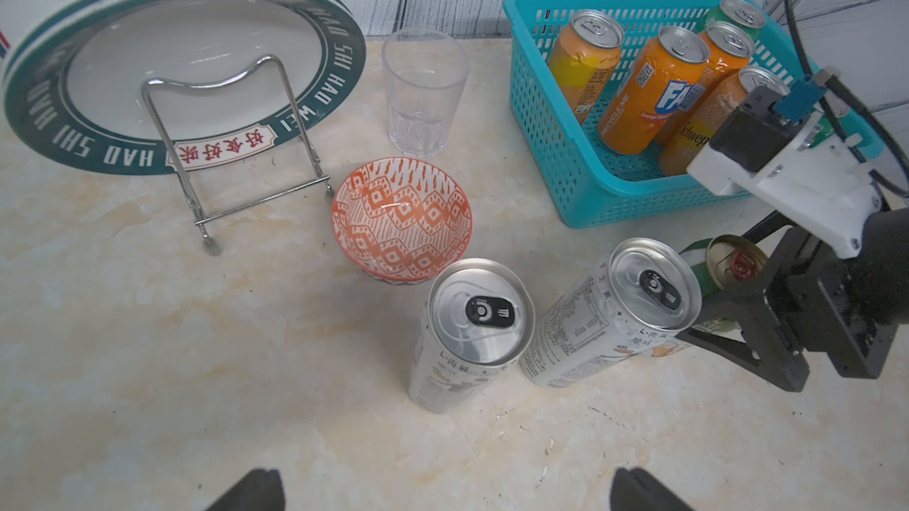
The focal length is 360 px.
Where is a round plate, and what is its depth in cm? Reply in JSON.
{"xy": [184, 22], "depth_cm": 18.5}
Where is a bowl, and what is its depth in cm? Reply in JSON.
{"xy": [401, 208], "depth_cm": 33.9}
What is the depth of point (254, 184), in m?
0.345
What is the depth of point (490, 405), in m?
0.294
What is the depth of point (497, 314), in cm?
17.4
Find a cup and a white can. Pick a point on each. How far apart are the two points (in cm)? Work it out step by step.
Cup: pixel (433, 100), depth ≈ 32.3 cm
White can: pixel (635, 300), depth ≈ 19.0 cm
Difference in the image plane ≈ 19.4 cm
Depth difference = 32.3 - 19.0 = 13.3 cm
Distance = √(difference in the image plane² + depth difference²) = √(19.4² + 13.3²) = 23.5 cm
